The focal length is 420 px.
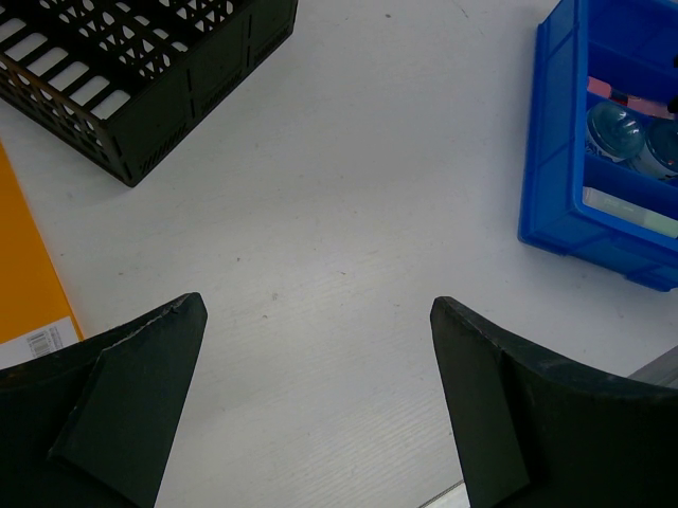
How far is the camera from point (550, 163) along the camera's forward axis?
16.74 inches

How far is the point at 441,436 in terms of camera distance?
35.4cm

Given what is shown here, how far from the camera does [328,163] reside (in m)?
0.42

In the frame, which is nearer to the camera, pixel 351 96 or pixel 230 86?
pixel 230 86

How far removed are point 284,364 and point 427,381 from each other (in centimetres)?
12.8

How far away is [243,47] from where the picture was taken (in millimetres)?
382

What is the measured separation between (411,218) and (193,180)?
0.21 m

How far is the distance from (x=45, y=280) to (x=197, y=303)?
24.3 cm

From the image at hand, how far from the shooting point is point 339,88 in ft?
1.48

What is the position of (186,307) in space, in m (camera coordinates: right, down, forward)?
(-0.047, 0.016, 0.135)

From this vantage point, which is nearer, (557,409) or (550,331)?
(557,409)

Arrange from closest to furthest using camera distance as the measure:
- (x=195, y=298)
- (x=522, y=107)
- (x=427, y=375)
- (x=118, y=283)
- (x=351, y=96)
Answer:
(x=195, y=298), (x=118, y=283), (x=427, y=375), (x=351, y=96), (x=522, y=107)

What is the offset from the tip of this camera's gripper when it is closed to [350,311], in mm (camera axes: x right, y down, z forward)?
(22, 31, 222)

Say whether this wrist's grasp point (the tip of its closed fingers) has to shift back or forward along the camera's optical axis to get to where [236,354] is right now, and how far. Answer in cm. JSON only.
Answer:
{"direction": "forward", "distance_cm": 18.9}

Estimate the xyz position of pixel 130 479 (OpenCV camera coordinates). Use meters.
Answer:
(-0.048, 0.053, 0.099)

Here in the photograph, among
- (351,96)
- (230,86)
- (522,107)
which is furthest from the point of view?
(522,107)

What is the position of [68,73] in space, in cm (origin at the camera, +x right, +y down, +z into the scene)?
(-24.3, -17.1, 38.0)

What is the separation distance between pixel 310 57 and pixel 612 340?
439mm

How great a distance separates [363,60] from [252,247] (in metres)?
0.26

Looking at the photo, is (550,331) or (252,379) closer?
(252,379)

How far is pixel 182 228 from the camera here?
361mm

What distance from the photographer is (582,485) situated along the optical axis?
0.208 feet

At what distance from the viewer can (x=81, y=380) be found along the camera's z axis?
0.08 m

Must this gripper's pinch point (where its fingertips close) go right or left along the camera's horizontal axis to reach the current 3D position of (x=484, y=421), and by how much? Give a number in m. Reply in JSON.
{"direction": "right", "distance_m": 0.042}

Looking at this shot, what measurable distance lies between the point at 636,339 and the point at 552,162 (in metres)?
0.21

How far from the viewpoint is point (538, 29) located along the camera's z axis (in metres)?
0.56

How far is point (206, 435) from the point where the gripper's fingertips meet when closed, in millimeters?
222
